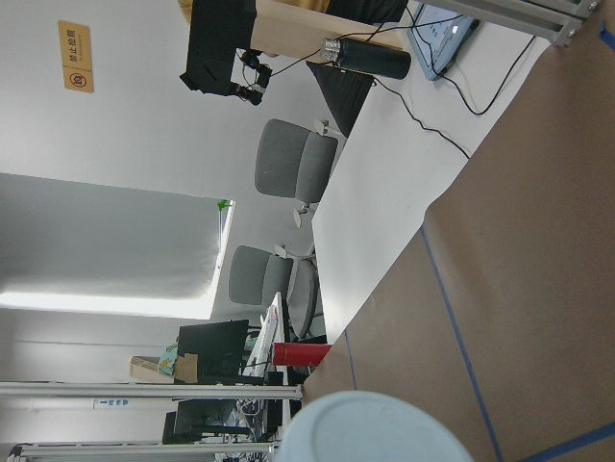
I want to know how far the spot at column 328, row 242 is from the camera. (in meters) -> 1.60
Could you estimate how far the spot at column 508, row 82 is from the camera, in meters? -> 0.77
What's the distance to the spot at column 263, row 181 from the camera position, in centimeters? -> 257
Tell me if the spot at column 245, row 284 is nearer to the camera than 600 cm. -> yes
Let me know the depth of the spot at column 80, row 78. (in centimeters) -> 256
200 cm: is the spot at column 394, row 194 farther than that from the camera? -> no
